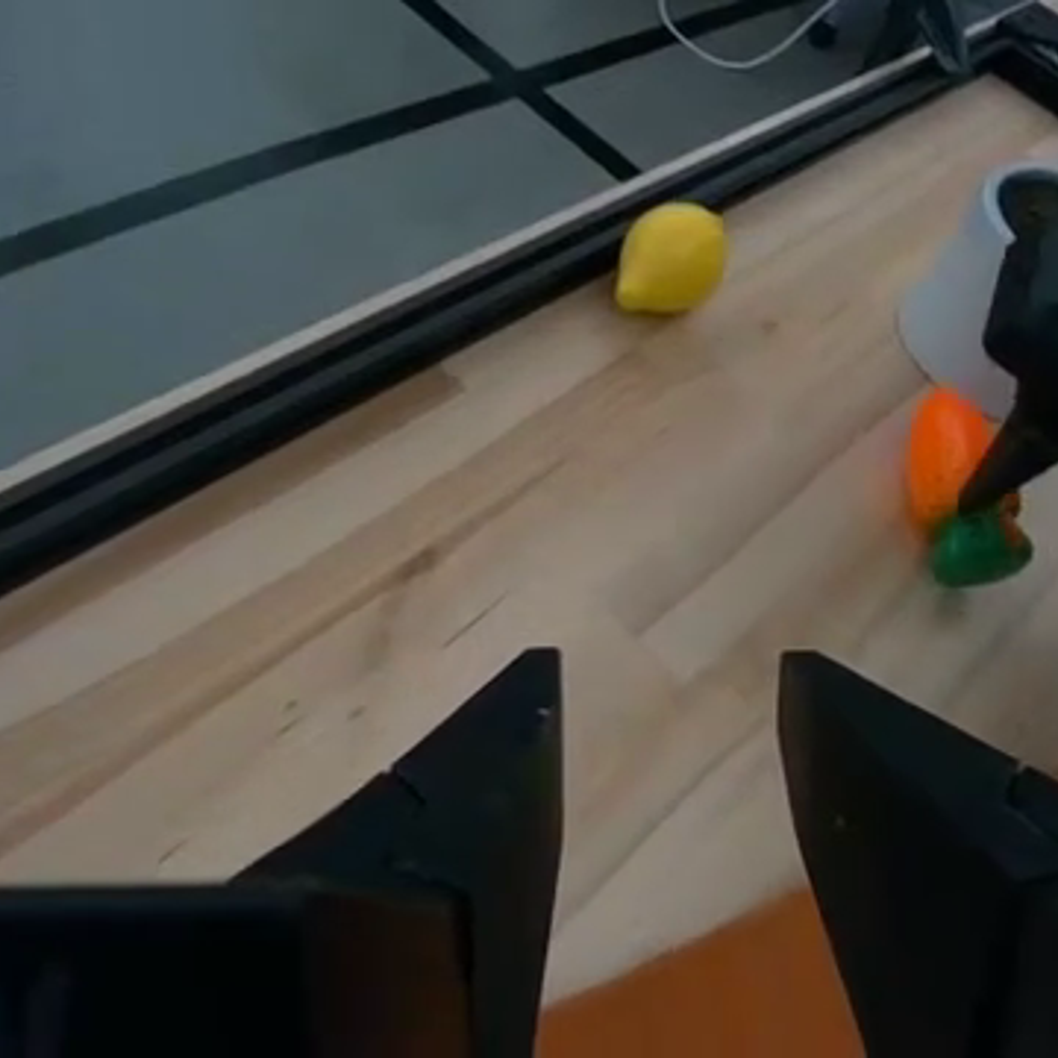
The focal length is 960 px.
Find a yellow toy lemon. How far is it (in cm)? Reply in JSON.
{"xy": [671, 277], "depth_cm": 39.8}
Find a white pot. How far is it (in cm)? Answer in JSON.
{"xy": [944, 304], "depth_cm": 42.7}
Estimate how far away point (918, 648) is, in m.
0.352
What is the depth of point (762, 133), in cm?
49.0
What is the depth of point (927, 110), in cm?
58.9
